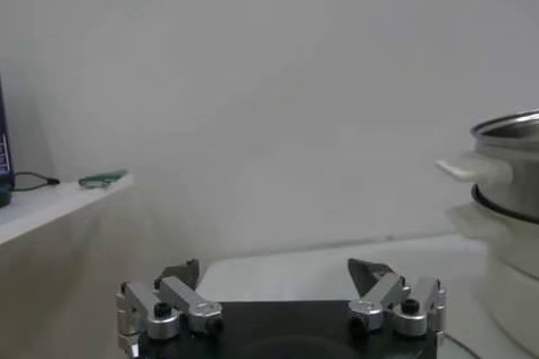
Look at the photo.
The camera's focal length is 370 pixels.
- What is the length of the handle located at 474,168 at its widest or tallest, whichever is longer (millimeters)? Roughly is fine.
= 74
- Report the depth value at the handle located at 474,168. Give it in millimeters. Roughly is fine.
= 353
